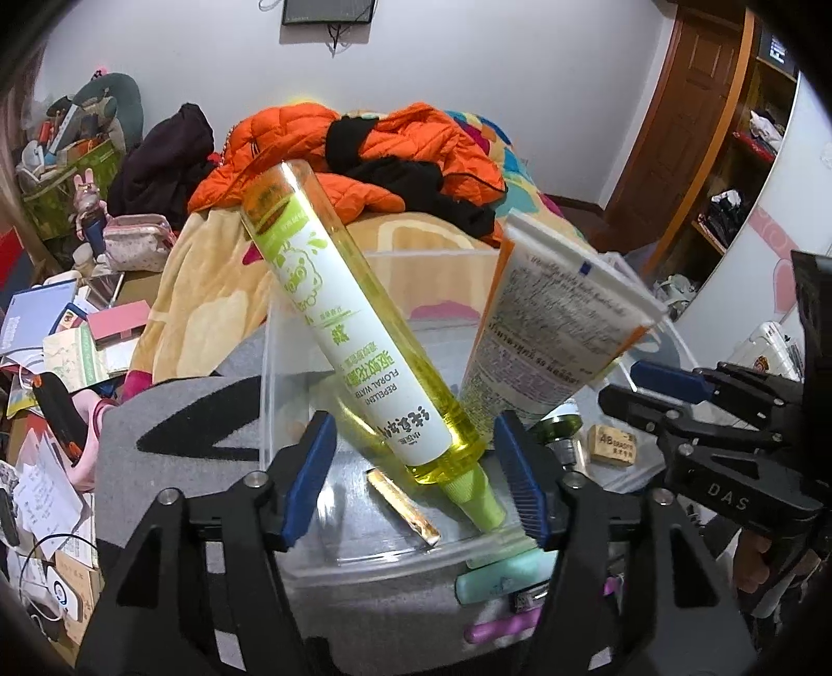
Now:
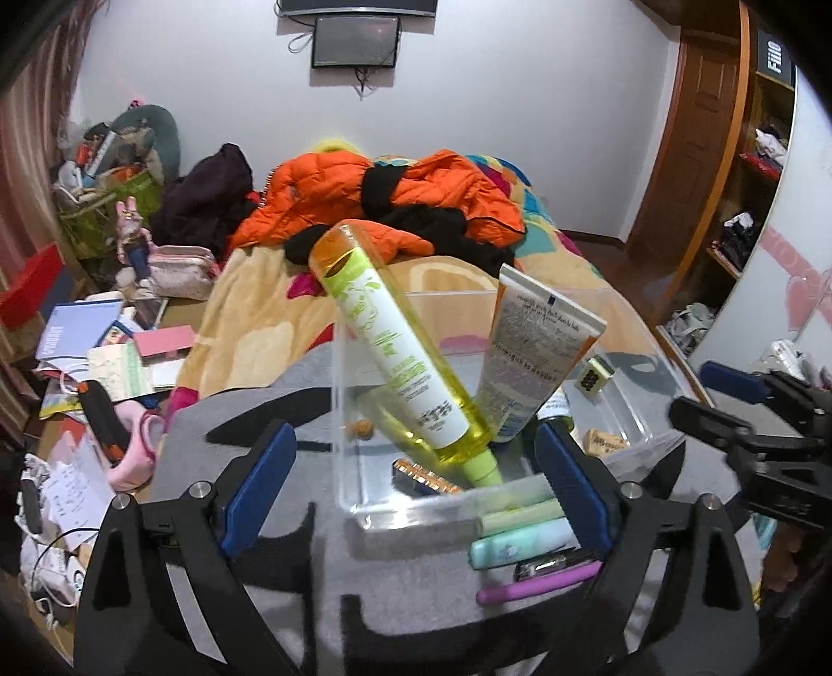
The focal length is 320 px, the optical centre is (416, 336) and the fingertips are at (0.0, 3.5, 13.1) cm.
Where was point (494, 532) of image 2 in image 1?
[486, 563]
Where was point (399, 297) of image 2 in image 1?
[354, 259]
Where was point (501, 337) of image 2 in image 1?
[503, 318]
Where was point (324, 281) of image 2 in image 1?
[256, 240]
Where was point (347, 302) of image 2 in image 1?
[284, 268]
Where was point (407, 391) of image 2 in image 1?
[368, 392]
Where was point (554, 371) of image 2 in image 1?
[581, 370]
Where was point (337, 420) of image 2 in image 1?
[268, 425]
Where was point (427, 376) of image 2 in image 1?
[393, 371]
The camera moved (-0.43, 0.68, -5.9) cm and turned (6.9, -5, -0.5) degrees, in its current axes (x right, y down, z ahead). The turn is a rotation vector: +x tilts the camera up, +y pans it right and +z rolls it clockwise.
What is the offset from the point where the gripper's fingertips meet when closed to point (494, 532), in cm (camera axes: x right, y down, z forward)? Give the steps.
Same point in image 1: (486, 563)
Lens distortion: too large to triangulate
Estimated depth ≈ 17.2 cm
Right of the camera ≈ 5.0 cm
Down from the camera ≈ 12.6 cm
Offset = (right, down, depth) − fingertips = (5.0, 12.6, 17.2) − (0.0, 3.5, 13.1) = (5.0, 9.1, 4.1) cm
Between the fingers? no
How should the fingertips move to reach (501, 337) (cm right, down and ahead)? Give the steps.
Same point in image 1: (503, 318)
Lens distortion: small
With the camera's turn undone = (503, 318) rotated by (-6.9, 5, 0.5) degrees = (534, 358)
Shift in x = 534 − 501 = 33 px
Pixels from centre = 534 − 416 = 118 px
Depth = (focal length × move right − pixels from centre × move ahead) ÷ shift = (320 × (-0.43) − 118 × (-5.9)) ÷ 33 = (-137.6 − (-696.2)) ÷ 33 = 558.6 ÷ 33 = 16.9 cm
Right of the camera = (x − centre x) × depth ÷ focal length = (501 − 416) × 16.9 ÷ 320 = 4.5 cm
Down from the camera = (y − centre y) × depth ÷ focal length = (337 − 336) × 16.9 ÷ 320 = 0.1 cm
Offset = (right, down, depth) − fingertips = (4.5, 0.1, 16.9) − (0.0, 3.5, 13.1) = (4.5, -3.4, 3.8) cm
Between the fingers? no
